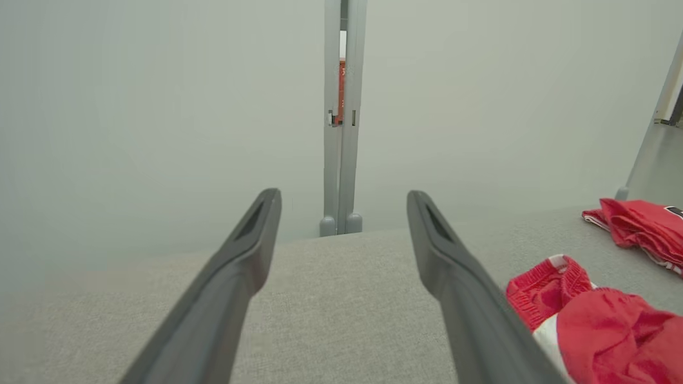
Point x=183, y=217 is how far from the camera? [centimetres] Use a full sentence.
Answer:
Measured from the camera, point x=183, y=217 is 68.4 cm away.
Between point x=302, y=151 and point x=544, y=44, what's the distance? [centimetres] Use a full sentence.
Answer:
Between point x=302, y=151 and point x=544, y=44, the distance is 63.6 cm.
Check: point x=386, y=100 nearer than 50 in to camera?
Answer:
Yes
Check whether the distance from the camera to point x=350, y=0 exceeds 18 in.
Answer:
Yes
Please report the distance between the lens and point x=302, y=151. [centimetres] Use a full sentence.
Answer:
The distance from the camera to point x=302, y=151 is 69.6 cm.
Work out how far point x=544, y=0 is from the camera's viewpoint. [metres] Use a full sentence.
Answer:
Along the camera's viewing axis, point x=544, y=0 is 0.697 m out.
